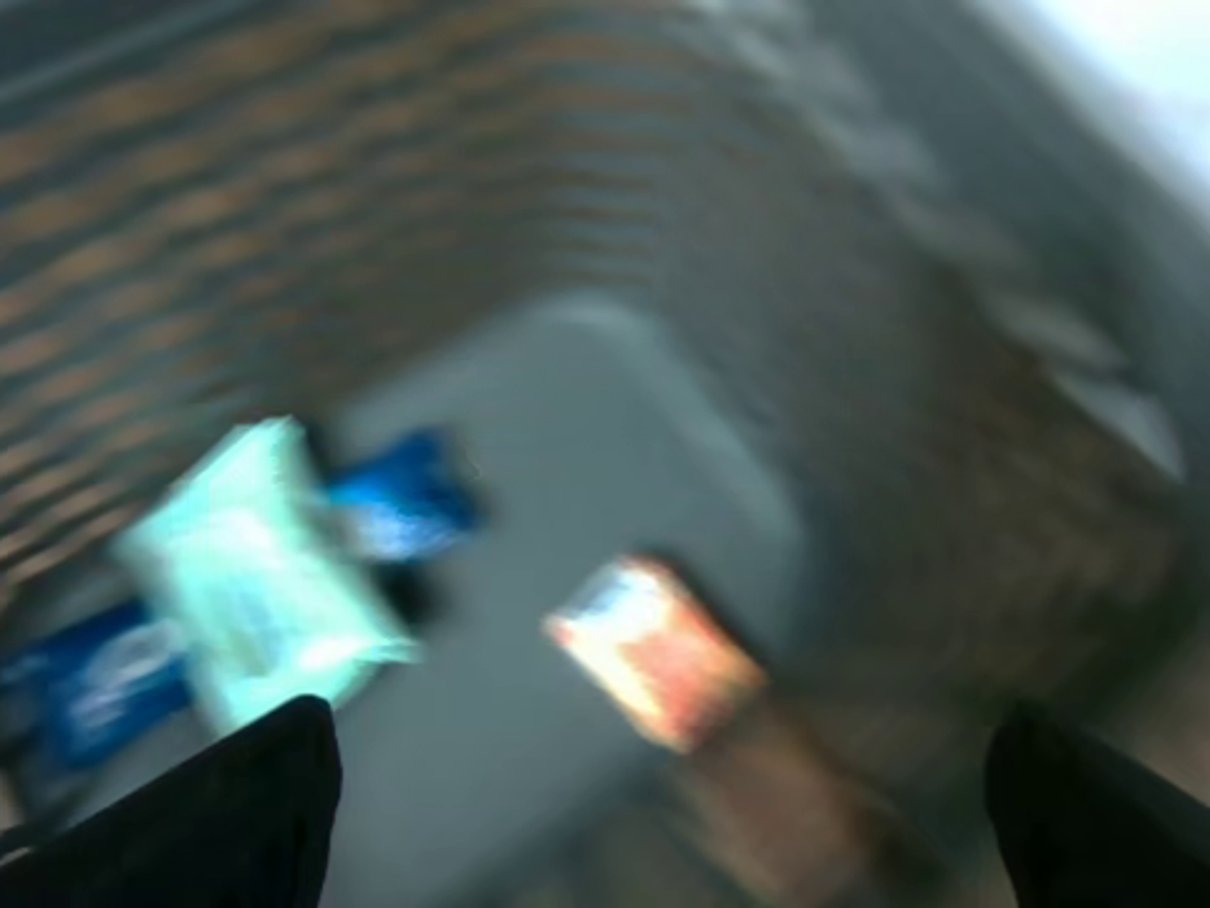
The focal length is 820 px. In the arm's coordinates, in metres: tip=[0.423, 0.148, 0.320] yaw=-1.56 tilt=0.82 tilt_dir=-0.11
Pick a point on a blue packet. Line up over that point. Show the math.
Blue packet: pixel (404, 503)
Going straight down, the gripper lands at: (574, 755)
Error right in the picture ≈ -0.083 m
Error up in the picture ≈ 0.109 m
Picture right, in the arm's axes = (cos(yaw), sin(yaw)) = (cos(-1.56), sin(-1.56)) = (0.011, -1.000)
Picture up, in the arm's axes = (-sin(yaw), cos(yaw)) = (1.000, 0.011)
Move = error right * picture right + error up * picture up = -0.083 * (0.011, -1.000) + 0.109 * (1.000, 0.011) = (0.108, 0.084) m
New position = tip + move = (0.423, 0.148) + (0.108, 0.084) = (0.531, 0.232) m
Length of the move = sqrt(0.108^2 + 0.084^2) = 0.137 m
Lined up already (within 0.02 m)? 0.137 >= 0.02, so no
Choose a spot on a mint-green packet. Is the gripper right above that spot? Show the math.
Mint-green packet: pixel (245, 571)
Going straight down, the gripper lands at: (574, 755)
Error right in the picture ≈ -0.143 m
Error up in the picture ≈ 0.073 m
Picture right, in the arm's axes = (cos(yaw), sin(yaw)) = (cos(-1.56), sin(-1.56)) = (0.011, -1.000)
Picture up, in the arm's axes = (-sin(yaw), cos(yaw)) = (1.000, 0.011)
Move = error right * picture right + error up * picture up = -0.143 * (0.011, -1.000) + 0.073 * (1.000, 0.011) = (0.071, 0.144) m
New position = tip + move = (0.423, 0.148) + (0.071, 0.144) = (0.494, 0.292) m
Length of the move = sqrt(0.071^2 + 0.144^2) = 0.161 m
Lined up (within 0.02 m)? 0.161 >= 0.02, so no
